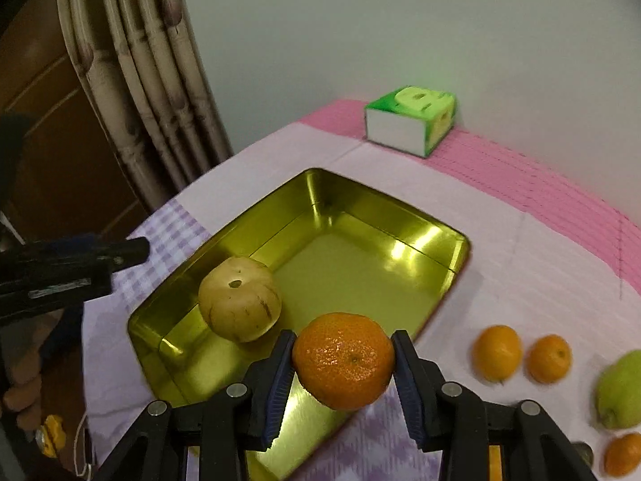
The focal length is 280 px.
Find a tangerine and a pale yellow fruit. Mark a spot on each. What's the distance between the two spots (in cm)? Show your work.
Tangerine: at (343, 361), depth ≈ 9.5 cm
Pale yellow fruit: at (240, 299), depth ≈ 17.5 cm
Gap in the image plane ≈ 7.0 cm
Depth gap = 17.5 - 9.5 = 8.0 cm
Distance = √(gap in the image plane² + depth gap²) = √(7.0² + 8.0²) = 10.6 cm
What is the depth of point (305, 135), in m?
0.406
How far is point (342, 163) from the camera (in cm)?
34.4
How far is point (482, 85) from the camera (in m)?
0.305
